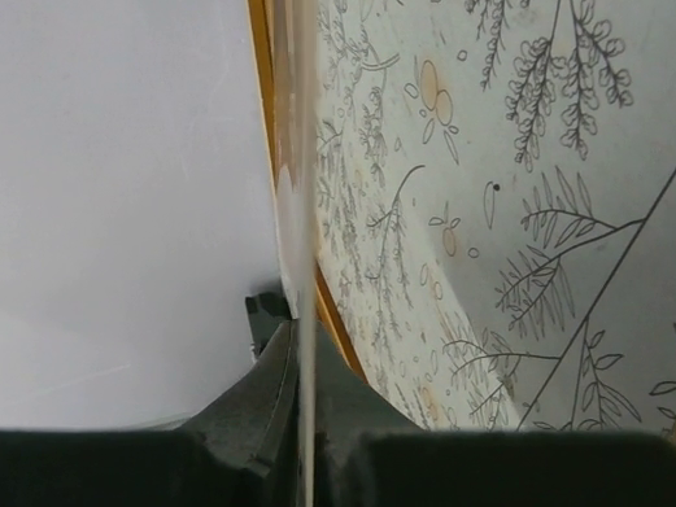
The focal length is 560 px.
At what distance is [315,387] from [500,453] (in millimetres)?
66

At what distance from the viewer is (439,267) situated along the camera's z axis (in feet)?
0.559

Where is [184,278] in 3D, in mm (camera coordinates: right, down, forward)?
(-189, 31, 681)

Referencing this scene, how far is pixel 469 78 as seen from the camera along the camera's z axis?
128 millimetres

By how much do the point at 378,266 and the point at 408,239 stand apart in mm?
49

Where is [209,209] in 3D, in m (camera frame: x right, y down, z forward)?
(-0.139, -0.047, 0.599)

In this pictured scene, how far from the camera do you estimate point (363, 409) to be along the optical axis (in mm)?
87

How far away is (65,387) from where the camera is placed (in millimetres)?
793

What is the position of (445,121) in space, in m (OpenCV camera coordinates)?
(0.027, -0.033, 0.144)

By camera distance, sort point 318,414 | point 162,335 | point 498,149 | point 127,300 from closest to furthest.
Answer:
1. point 318,414
2. point 498,149
3. point 127,300
4. point 162,335

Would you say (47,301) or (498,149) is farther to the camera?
(47,301)

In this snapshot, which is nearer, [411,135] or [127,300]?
[411,135]

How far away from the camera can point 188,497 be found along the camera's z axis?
0.101ft

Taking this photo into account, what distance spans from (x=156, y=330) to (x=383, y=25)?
66.0 centimetres

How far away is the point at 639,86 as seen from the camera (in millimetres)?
80

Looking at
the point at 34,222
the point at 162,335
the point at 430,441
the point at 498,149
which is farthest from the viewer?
the point at 162,335

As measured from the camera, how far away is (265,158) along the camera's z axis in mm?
565

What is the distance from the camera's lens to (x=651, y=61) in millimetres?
77

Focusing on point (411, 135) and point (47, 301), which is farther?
point (47, 301)

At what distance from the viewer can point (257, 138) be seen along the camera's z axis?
0.543 meters

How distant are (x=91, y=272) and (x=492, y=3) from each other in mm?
601

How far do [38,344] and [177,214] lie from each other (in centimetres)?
28.5

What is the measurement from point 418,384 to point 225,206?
0.426 metres
